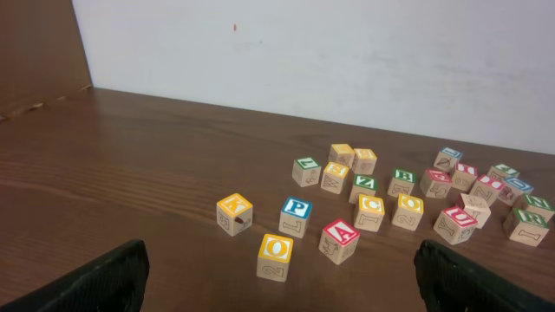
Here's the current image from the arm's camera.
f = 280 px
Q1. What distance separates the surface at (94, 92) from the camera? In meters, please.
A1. 0.647

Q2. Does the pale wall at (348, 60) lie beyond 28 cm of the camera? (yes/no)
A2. Yes.

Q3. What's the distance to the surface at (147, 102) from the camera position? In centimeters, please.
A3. 62.1

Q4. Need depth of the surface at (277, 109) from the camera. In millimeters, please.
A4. 630

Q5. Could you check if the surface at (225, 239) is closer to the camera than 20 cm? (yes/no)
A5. No.

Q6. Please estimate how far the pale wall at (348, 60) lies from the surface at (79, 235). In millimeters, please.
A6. 513

